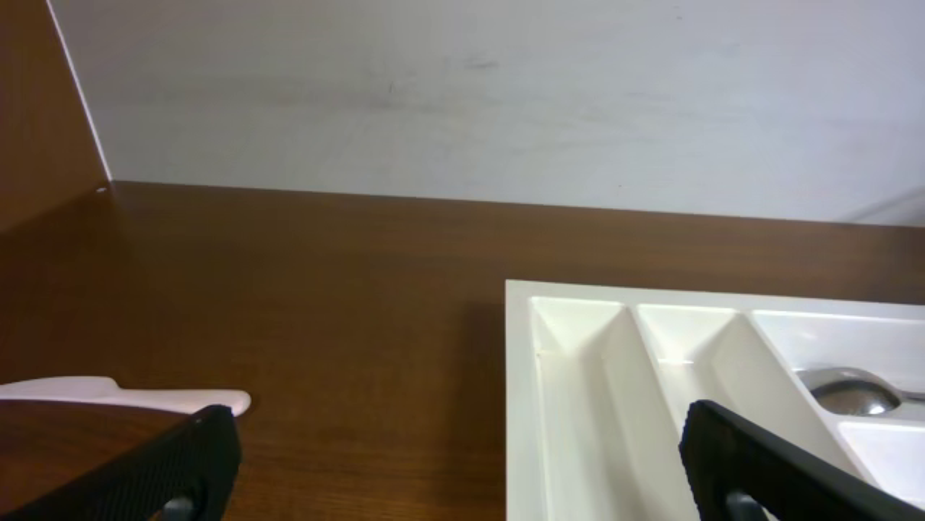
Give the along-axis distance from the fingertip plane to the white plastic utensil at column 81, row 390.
17.7 centimeters.
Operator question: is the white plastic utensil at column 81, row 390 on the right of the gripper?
No.
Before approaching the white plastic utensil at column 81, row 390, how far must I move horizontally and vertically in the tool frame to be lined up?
26.4 centimeters to the left, then 14.8 centimeters down.
